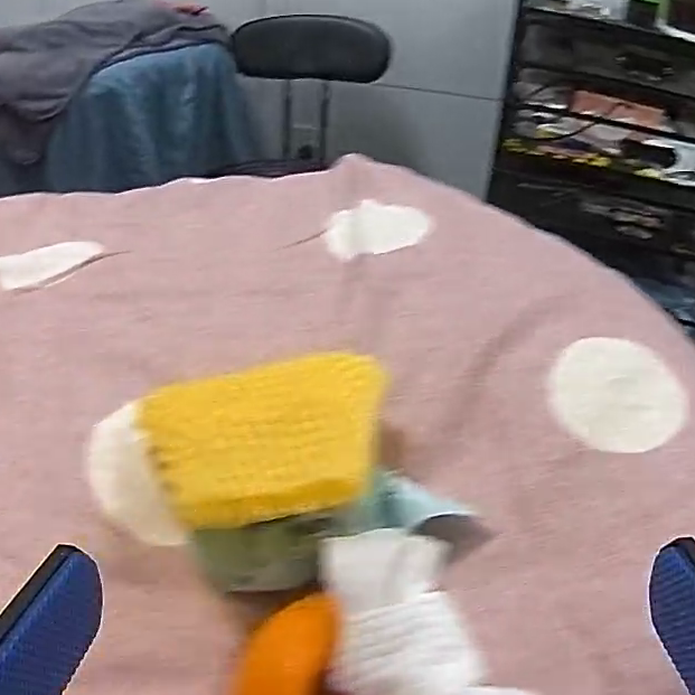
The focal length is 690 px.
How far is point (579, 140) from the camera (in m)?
0.74
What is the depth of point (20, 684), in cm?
7.8
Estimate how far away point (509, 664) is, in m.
0.21
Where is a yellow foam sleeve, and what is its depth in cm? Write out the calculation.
Pixel: (283, 439)
Endpoints: (154, 465), (378, 421)
Apparent size = √((378 − 154)² + (465 − 421)²) = 228 px
Physical size ≈ 7.9 cm
Depth = focal length × physical size ÷ apparent size = 690 × 7.9 ÷ 228 = 23.9 cm
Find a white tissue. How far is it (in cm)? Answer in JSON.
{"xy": [407, 660], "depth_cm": 18.4}
